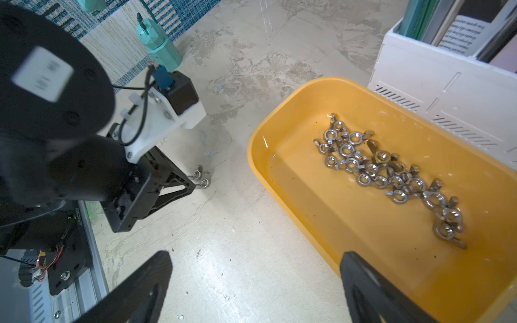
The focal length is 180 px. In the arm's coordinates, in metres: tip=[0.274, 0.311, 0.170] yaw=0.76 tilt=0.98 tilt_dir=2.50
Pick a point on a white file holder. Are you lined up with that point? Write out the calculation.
White file holder: pixel (436, 92)
Where the gripper would land if lowered vertically: (286, 264)
Offset right in the picture ≈ 0.194 m
Offset up in the picture ≈ 0.166 m
Picture right, in the arm's axes = (cos(yaw), sin(yaw)) = (cos(0.76), sin(0.76)) = (0.725, 0.689)
Picture up, in the arm's axes = (-sin(yaw), cos(yaw)) = (-0.689, 0.725)
Move = offset right × picture right + offset up × picture up = 0.194 × (0.725, 0.689) + 0.166 × (-0.689, 0.725) = (0.026, 0.254) m
Target = tip + move = (0.274, 0.311) + (0.026, 0.254) = (0.300, 0.565) m
Length of the move = √(0.026² + 0.254²) = 0.255 m
Lined up (within 0.02 m)? 0.255 ≥ 0.02, so no
